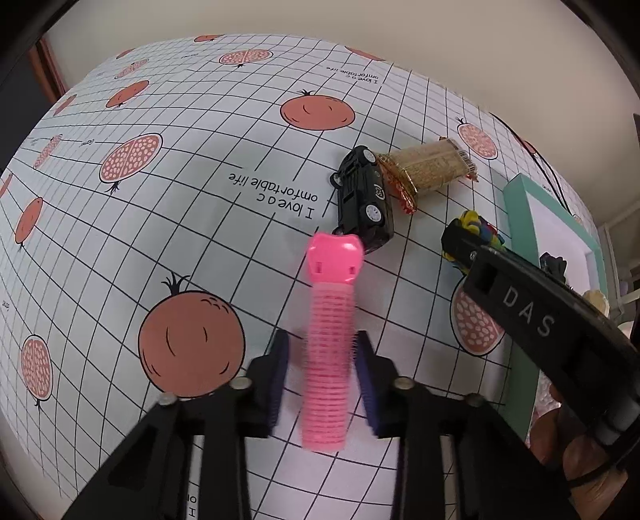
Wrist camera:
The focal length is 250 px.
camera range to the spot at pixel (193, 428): 0.064 metres
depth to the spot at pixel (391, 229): 0.129 metres
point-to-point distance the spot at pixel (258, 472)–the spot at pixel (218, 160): 0.212 metres
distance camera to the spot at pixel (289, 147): 0.172 metres
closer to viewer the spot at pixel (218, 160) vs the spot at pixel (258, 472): the spot at pixel (258, 472)
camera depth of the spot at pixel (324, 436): 0.098 metres
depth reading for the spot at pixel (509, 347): 0.144 metres
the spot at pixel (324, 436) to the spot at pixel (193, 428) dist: 0.062 metres
